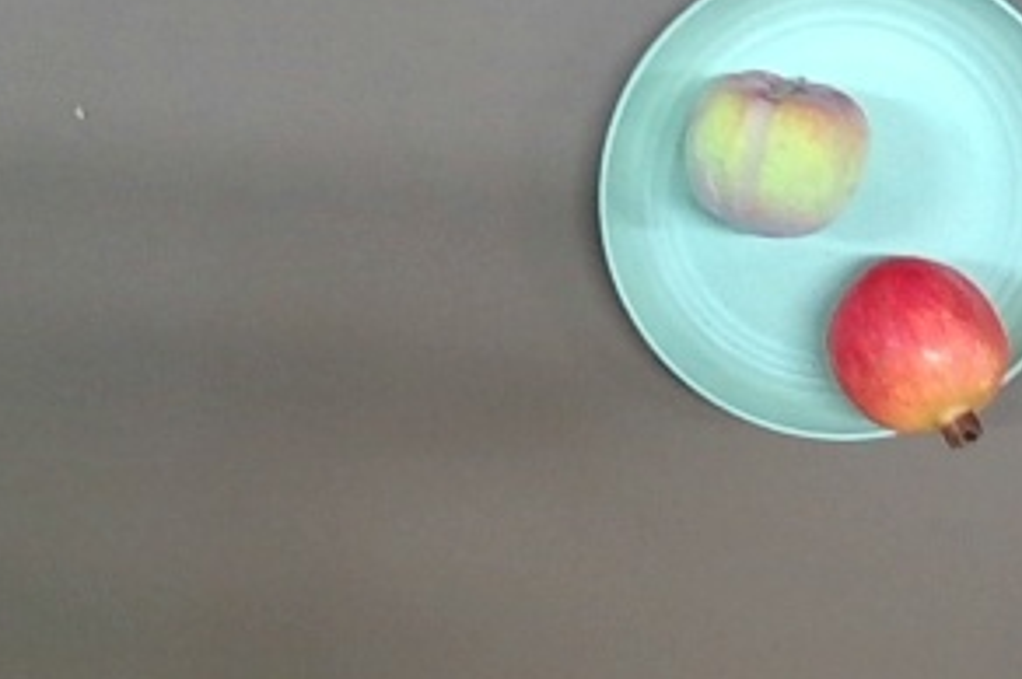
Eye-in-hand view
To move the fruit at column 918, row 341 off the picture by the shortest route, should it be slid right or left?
Right

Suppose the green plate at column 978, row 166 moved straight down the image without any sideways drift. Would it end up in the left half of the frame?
No

